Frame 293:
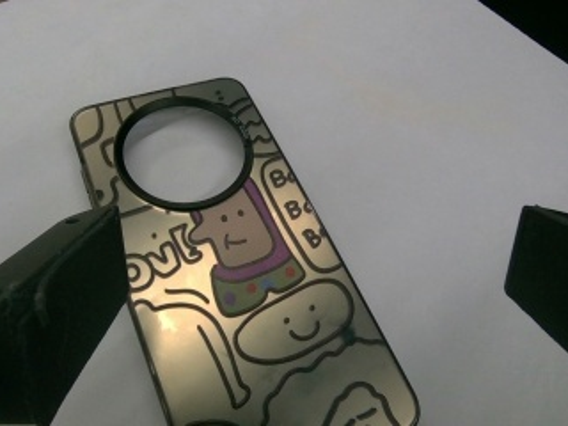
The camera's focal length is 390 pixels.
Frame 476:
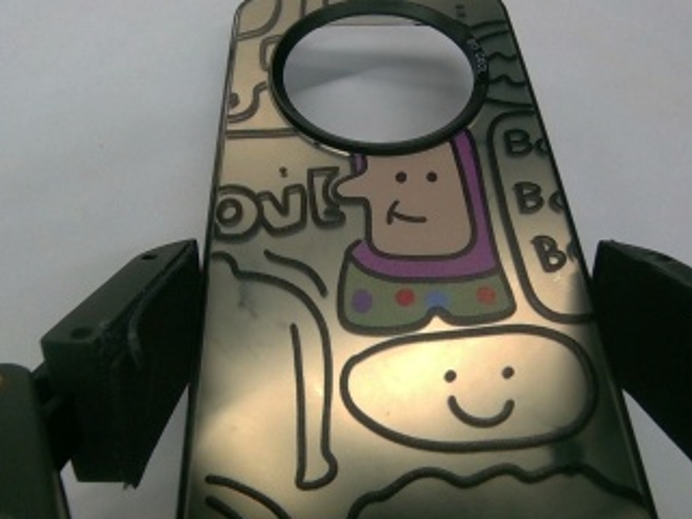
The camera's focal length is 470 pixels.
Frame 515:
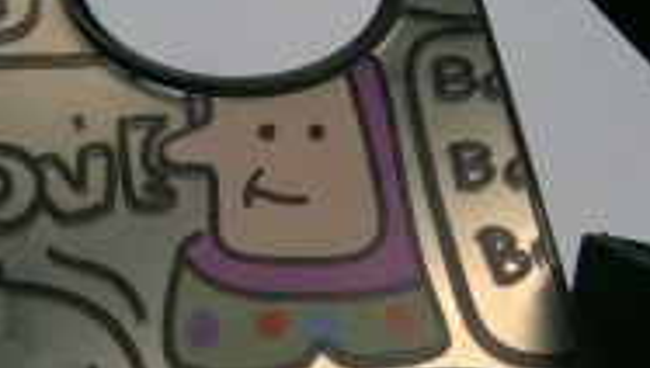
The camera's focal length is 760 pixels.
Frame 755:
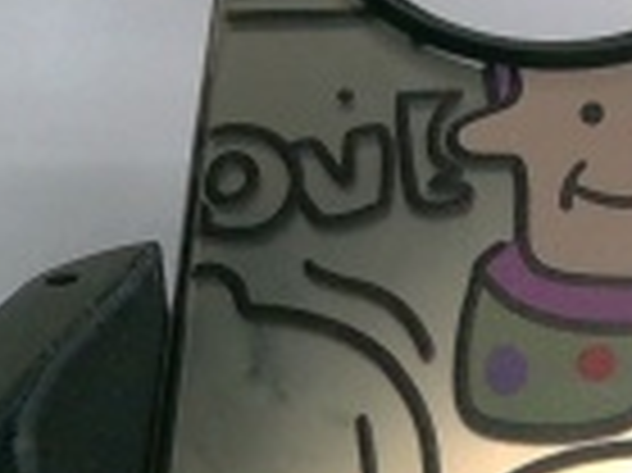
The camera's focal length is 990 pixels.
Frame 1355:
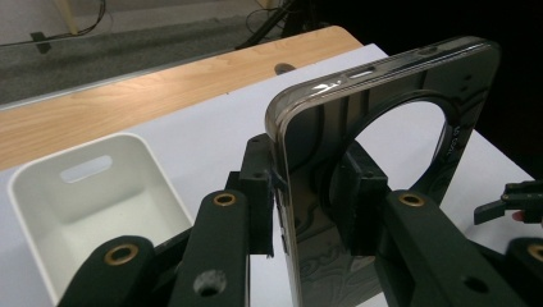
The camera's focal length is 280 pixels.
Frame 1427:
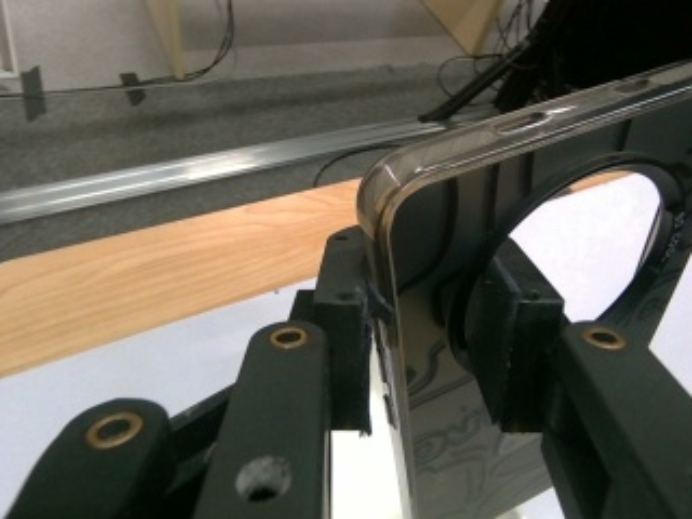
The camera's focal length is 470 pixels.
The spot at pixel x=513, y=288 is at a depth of 0.079 m.
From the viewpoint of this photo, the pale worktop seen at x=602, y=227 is 0.483 m away.
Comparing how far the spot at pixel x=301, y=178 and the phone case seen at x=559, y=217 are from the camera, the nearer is the phone case seen at x=559, y=217.
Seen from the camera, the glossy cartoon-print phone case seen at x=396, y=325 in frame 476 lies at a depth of 0.083 m.
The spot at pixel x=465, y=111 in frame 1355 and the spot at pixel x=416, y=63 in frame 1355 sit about 0.036 m from each other.
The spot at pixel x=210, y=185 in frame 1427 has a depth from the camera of 1.326 m.
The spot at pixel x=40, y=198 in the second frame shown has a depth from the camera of 0.123 m.
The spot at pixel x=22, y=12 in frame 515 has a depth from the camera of 0.100 m.
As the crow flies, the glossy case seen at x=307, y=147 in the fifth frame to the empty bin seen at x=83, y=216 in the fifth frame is 0.288 m.
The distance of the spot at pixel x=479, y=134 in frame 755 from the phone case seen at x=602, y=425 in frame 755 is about 0.031 m.
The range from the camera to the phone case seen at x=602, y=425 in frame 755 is 0.082 m.
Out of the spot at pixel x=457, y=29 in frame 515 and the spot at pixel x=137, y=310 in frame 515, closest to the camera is the spot at pixel x=137, y=310 in frame 515.
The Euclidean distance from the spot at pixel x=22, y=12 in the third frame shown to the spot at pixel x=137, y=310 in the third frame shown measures 0.048 m.
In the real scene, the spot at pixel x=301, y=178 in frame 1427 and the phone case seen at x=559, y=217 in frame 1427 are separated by 1.005 m, point to point.
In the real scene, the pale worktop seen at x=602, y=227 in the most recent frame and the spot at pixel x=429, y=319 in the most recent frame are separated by 0.469 m, point to point.
